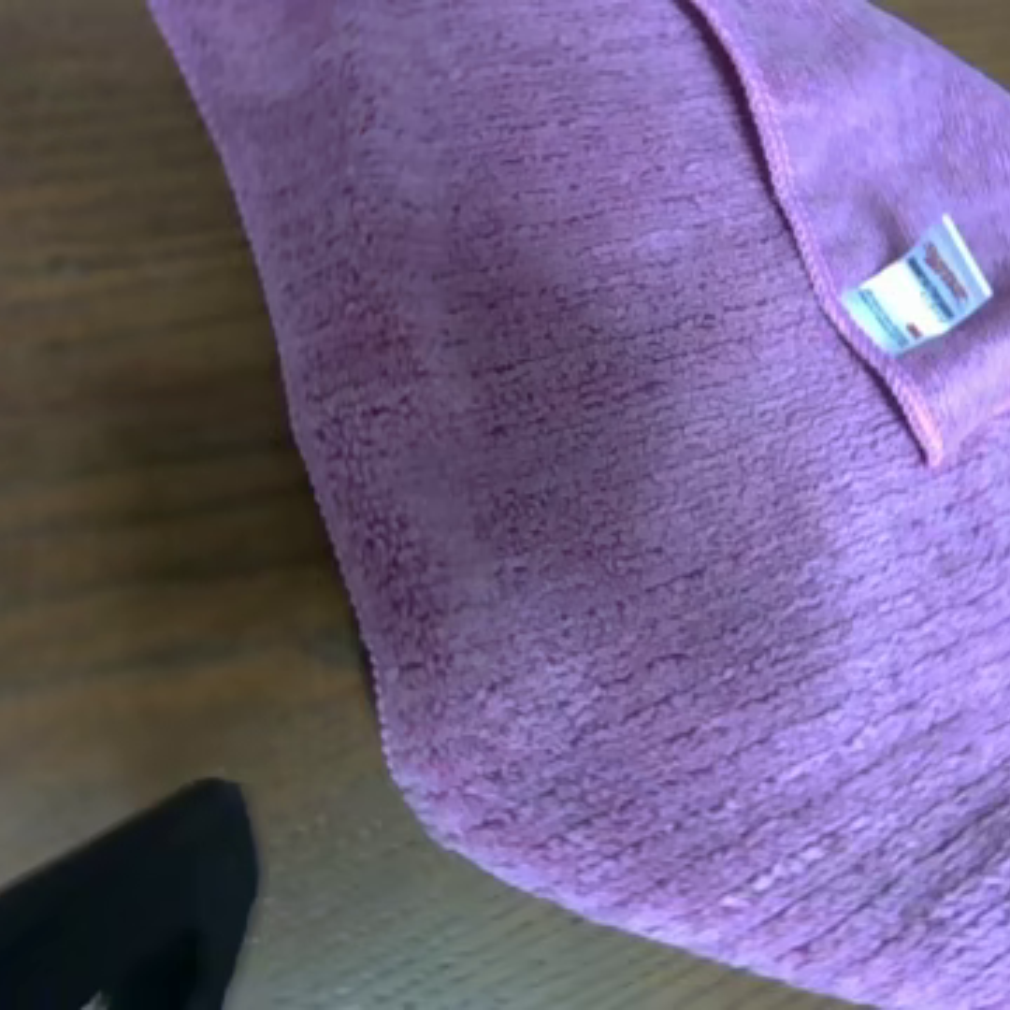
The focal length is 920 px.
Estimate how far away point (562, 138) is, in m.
0.21
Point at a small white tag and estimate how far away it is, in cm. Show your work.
Pixel: (924, 293)
Edges: (897, 262), (949, 328)
Span in pixels = sqrt((949 - 897)^2 + (328 - 262)^2) = 84 px
True span ≈ 2.1 cm
Distance = focal length * true span / span in pixels = 920 * 2.1 / 84 = 23.0 cm
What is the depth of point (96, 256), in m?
0.17
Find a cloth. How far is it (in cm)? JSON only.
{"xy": [806, 590], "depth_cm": 20.3}
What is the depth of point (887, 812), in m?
0.20
